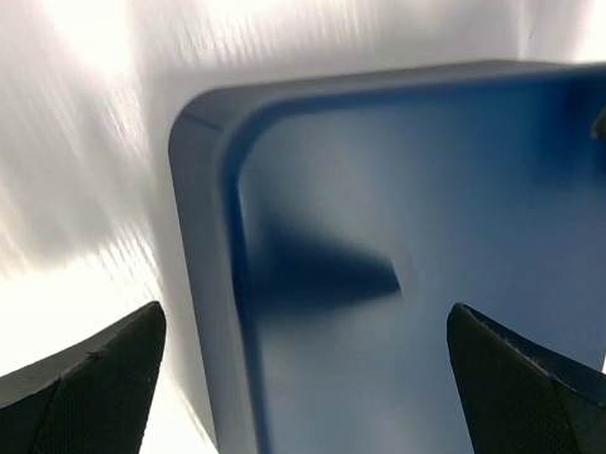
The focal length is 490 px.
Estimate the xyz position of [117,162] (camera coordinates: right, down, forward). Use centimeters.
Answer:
(-6.2, -2.1, 16.6)

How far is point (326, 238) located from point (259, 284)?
0.075ft

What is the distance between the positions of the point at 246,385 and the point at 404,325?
2.22 inches

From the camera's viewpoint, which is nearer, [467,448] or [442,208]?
[442,208]

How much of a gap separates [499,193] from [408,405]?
0.274 feet

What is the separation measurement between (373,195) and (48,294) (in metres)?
0.114

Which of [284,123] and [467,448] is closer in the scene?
[284,123]

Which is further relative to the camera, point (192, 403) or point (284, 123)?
point (192, 403)

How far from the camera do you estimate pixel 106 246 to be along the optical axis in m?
0.172

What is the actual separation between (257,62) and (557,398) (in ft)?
0.477

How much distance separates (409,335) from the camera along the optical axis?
0.551 feet

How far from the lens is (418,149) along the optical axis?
0.485 ft

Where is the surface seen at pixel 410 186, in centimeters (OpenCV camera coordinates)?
(3.3, -1.2, 15.0)

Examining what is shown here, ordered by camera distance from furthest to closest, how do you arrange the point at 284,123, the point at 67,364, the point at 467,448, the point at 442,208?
the point at 467,448
the point at 442,208
the point at 284,123
the point at 67,364

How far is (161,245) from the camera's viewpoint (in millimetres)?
183

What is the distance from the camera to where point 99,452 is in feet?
0.320

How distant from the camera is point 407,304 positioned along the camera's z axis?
0.534ft

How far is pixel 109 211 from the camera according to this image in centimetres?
17.0

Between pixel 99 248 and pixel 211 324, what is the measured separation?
47mm

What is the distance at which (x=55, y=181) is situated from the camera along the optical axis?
0.519 ft

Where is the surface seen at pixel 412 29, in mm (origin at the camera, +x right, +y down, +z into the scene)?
(46, -83, 209)

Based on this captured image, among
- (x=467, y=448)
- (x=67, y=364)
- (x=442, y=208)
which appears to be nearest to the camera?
(x=67, y=364)

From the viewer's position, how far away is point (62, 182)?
15.9 cm
